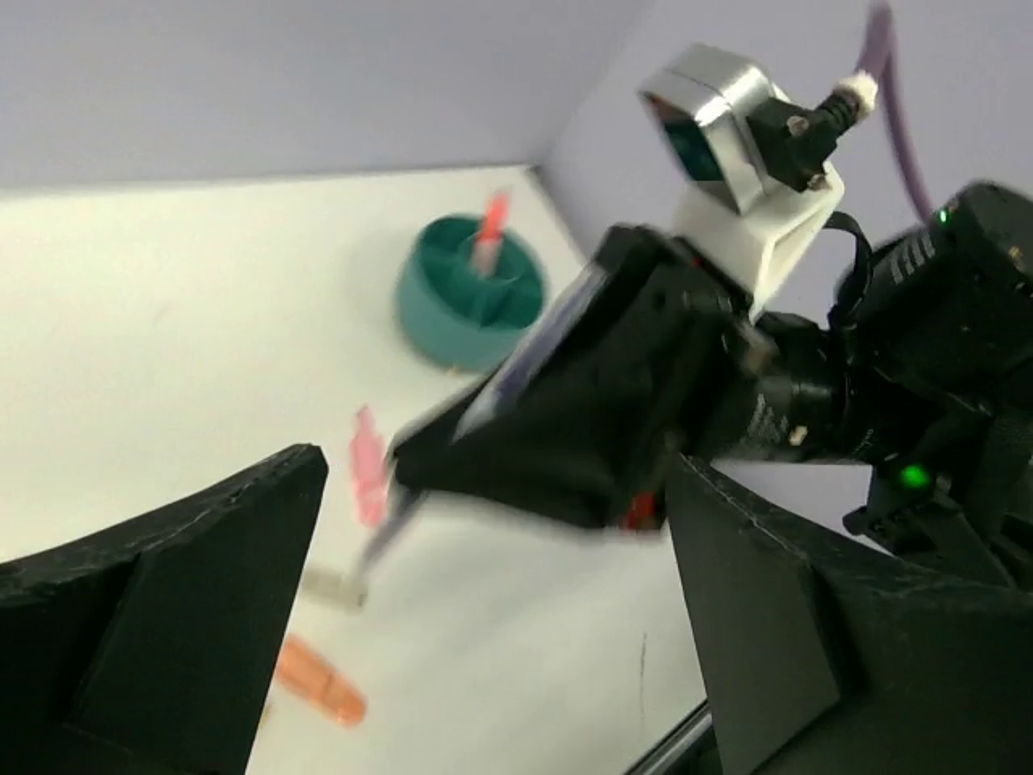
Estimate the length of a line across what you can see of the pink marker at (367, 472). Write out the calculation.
Real size ~ 11.7 cm
Edge pixels: (362, 407), (372, 526)
Apparent size = sqrt((372 - 362)**2 + (526 - 407)**2) = 119 px
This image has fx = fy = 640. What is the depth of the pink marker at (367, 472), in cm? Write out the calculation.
Distance from the camera = focal length * real size / apparent size = 640 * 11.7 / 119 = 62.9 cm
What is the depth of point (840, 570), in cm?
7.9
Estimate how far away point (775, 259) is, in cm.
19.8
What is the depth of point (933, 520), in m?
0.235
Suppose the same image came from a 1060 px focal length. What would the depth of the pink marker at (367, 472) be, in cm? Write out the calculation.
Distance from the camera = focal length * real size / apparent size = 1060 * 11.7 / 119 = 104.2 cm
